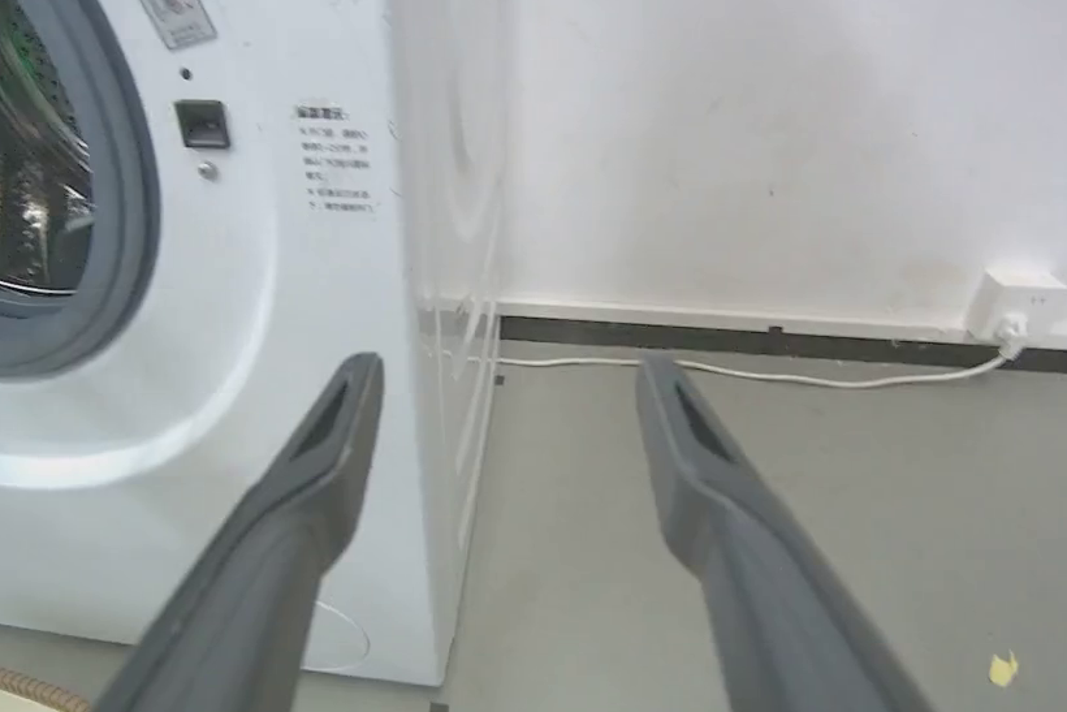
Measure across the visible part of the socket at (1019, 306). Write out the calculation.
Real span ≈ 11.4 cm
Endpoints: (972, 303), (1064, 309)
Span in pixels = √((1064 − 972)² + (309 − 303)²) = 92 px
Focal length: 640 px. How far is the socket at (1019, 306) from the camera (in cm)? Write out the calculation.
Distance = focal length × real span ÷ span in pixels = 640 × 11.4 ÷ 92 = 79.3 cm
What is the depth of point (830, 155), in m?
0.753
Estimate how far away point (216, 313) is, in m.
0.351
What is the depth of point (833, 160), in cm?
75.6
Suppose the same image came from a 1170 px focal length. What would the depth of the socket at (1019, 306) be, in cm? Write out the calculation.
Distance = focal length × real span ÷ span in pixels = 1170 × 11.4 ÷ 92 = 145.0 cm
